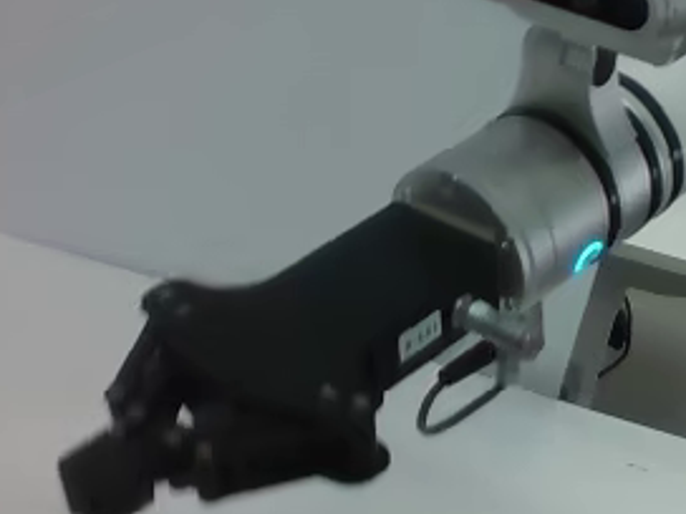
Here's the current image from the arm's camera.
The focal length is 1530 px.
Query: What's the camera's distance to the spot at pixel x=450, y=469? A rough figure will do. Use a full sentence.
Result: From where the picture was taken, the spot at pixel x=450, y=469 is about 70 centimeters away.
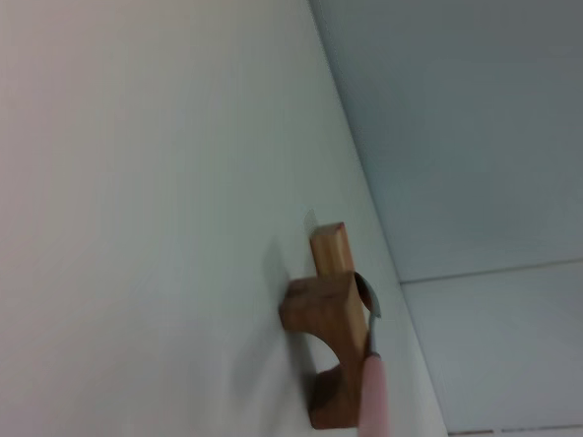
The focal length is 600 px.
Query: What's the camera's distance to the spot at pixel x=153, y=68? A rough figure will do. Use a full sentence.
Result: From where the picture was taken, the spot at pixel x=153, y=68 is about 18 centimeters away.
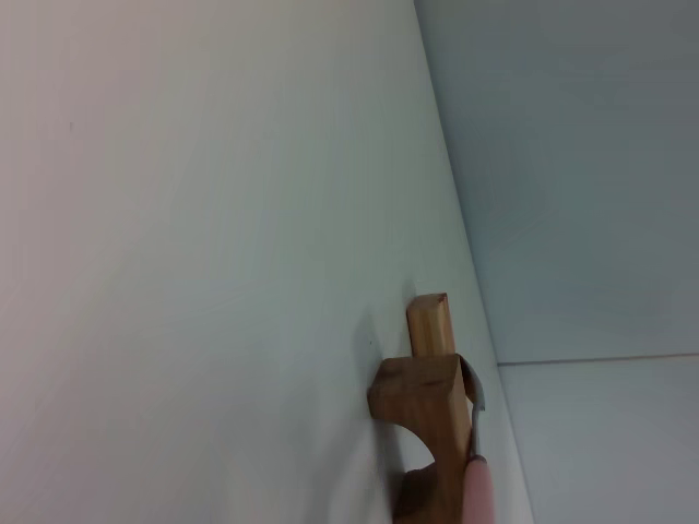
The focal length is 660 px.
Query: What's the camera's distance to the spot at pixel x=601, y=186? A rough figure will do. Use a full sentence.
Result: From where the picture was taken, the spot at pixel x=601, y=186 is about 51 centimeters away.
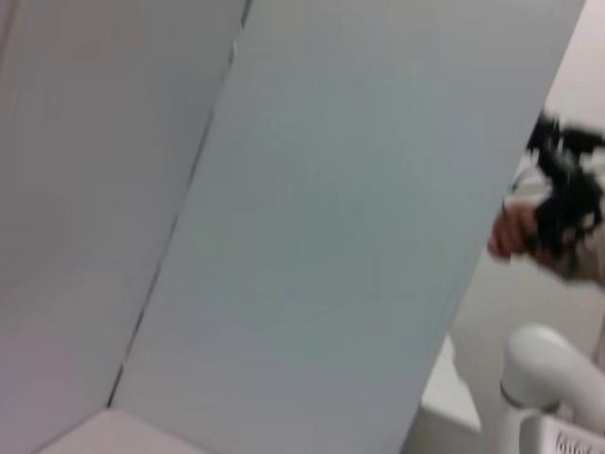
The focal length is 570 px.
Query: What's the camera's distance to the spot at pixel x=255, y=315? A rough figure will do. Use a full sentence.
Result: From where the picture was taken, the spot at pixel x=255, y=315 is about 78 centimeters away.
